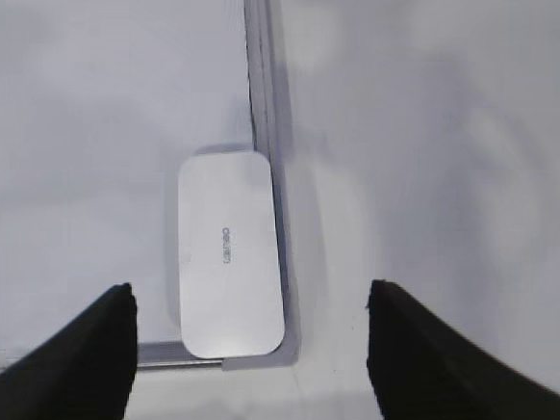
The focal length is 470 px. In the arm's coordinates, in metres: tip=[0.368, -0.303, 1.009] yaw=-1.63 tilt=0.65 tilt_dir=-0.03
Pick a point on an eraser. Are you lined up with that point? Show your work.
Eraser: at (230, 252)
Spot straight below the gripper: (251, 318)
Gap right in the picture ~ -0.012 m
Gap up in the picture ~ 0.039 m
Picture right, in the arm's axes = (cos(yaw), sin(yaw)) = (cos(-1.63), sin(-1.63)) = (-0.059, -0.998)
Picture up, in the arm's axes = (-sin(yaw), cos(yaw)) = (0.998, -0.059)
Move = gap right * picture right + gap up * picture up = -0.012 * (-0.059, -0.998) + 0.039 * (0.998, -0.059) = (0.040, 0.010) m
Goal = tip + move = (0.368, -0.303) + (0.040, 0.010) = (0.408, -0.293) m
Length of the move = sqrt(0.040**2 + 0.010**2) = 0.041 m
Lined up (within 0.02 m)? 0.041 >= 0.02, so no
